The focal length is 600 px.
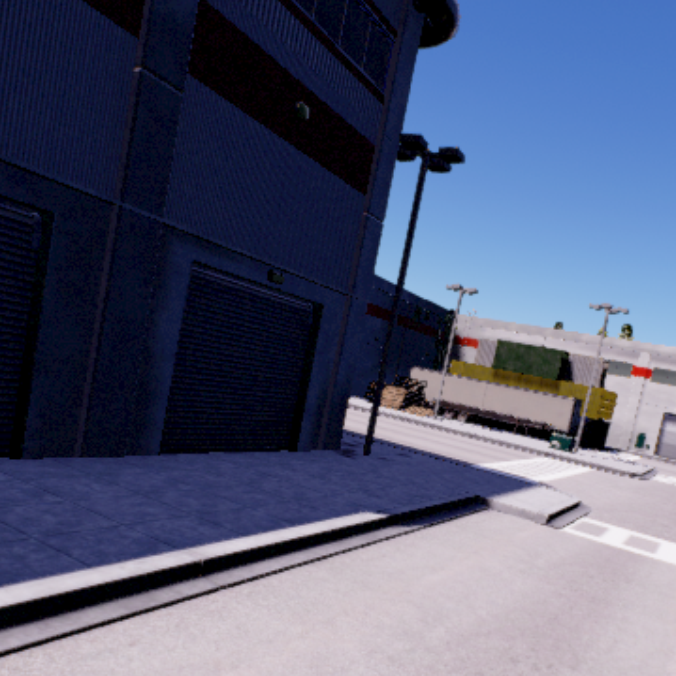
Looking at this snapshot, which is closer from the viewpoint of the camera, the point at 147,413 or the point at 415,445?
the point at 147,413

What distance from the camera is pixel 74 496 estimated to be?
9.69 m

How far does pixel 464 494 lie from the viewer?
15.6 metres

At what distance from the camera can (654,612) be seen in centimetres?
913

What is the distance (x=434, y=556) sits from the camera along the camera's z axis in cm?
1040

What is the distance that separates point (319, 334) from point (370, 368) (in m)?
39.0

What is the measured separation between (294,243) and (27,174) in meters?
6.85

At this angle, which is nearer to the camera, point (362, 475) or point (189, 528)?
point (189, 528)

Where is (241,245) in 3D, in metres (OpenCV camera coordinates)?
(-2.18, -2.07, 15.42)

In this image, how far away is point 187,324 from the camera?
14797 millimetres

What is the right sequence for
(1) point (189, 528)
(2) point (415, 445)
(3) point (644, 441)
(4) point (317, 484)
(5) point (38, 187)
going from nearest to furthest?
1. (1) point (189, 528)
2. (5) point (38, 187)
3. (4) point (317, 484)
4. (2) point (415, 445)
5. (3) point (644, 441)

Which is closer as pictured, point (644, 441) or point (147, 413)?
point (147, 413)

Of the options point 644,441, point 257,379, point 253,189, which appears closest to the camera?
point 253,189

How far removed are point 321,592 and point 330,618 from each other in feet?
2.69

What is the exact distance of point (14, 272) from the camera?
11.7 metres

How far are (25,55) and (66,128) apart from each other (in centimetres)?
112

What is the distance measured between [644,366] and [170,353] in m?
55.6

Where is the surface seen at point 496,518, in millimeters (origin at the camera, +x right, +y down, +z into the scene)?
(4057, 4641, 14535)

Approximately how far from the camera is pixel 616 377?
194 feet

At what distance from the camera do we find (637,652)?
7360mm

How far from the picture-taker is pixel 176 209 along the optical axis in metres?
13.8

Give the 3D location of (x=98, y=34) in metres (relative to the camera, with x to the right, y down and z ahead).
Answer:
(-4.01, -5.10, 12.16)

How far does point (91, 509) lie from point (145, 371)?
4.78m
